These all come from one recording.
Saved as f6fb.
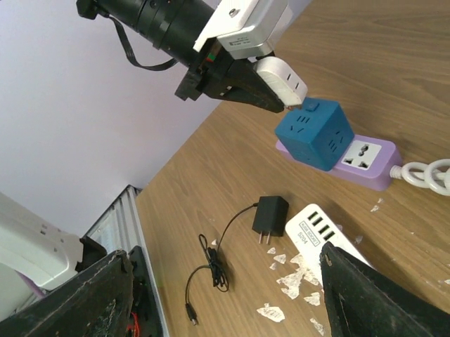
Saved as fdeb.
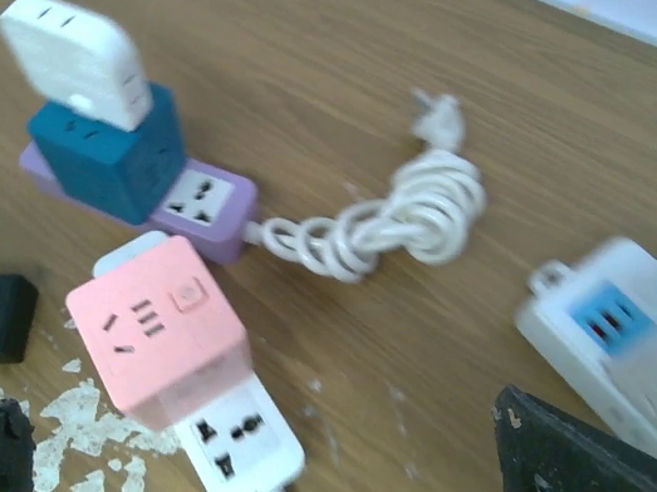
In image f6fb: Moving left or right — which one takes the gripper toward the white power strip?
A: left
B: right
B
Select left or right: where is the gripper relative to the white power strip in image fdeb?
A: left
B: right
A
